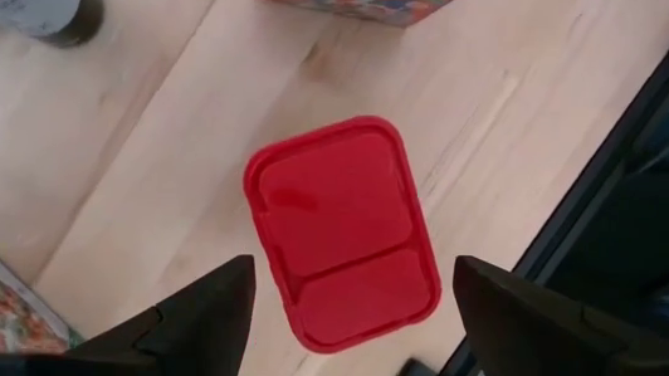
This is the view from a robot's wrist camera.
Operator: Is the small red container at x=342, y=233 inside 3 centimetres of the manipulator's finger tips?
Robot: Yes
